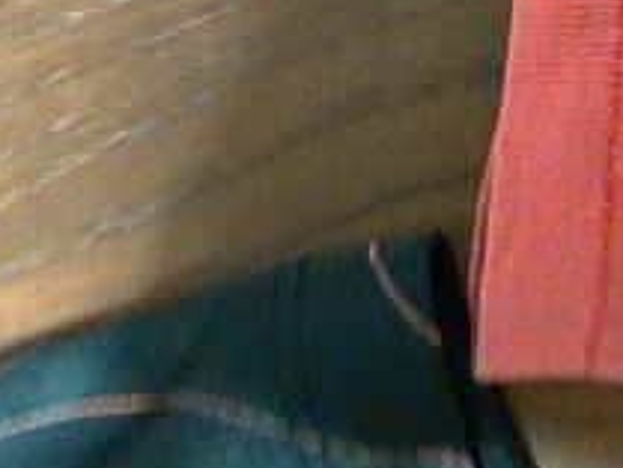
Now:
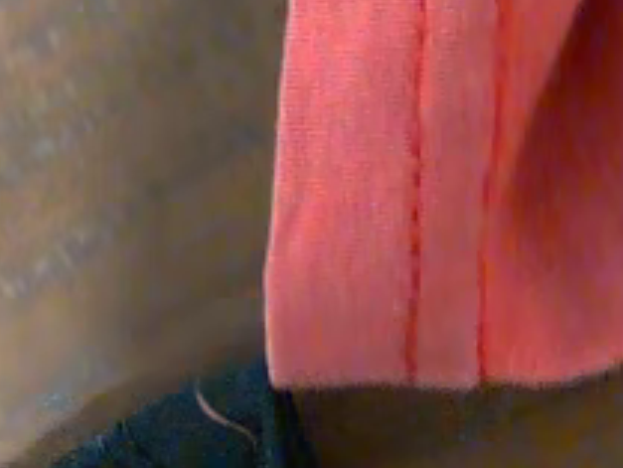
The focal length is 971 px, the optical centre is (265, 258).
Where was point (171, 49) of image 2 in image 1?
[320, 33]
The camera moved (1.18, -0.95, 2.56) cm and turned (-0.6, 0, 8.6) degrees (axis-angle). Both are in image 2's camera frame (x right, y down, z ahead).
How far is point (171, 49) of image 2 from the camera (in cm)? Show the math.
In image 1: (320, 33)
Lens distortion: small
With the camera's turn undone = (320, 33) rotated by (0.6, 0, -8.6) degrees = (285, 17)
Disparity in x = 285 - 171 = 114 px
Pixels from centre = 285 - 265 = 20 px
Depth = (focal length * move right - pixels from centre * move ahead) / disparity = (971 * 1.18 - 20 * 2.56) / 114 = (1145.78 - 51.2) / 114 = 1094.58 / 114 = 9.6 cm
